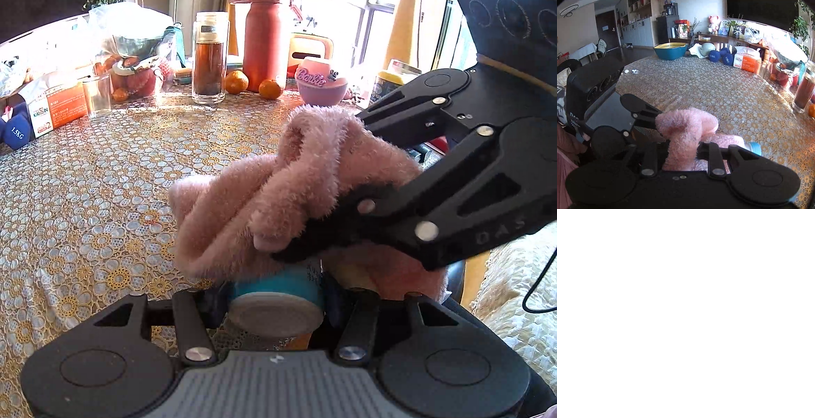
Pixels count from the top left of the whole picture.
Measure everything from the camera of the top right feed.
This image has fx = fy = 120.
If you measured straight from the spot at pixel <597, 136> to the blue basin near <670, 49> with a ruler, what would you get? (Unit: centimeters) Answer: About 56.2 centimeters.
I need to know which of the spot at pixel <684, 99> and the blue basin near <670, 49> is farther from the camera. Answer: That's the blue basin near <670, 49>.
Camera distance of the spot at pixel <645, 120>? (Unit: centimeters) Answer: Roughly 18.0 centimeters.
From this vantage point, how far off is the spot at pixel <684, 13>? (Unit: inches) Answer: 80.1 inches.
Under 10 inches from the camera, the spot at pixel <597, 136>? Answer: Yes
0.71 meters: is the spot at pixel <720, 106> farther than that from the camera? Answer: No
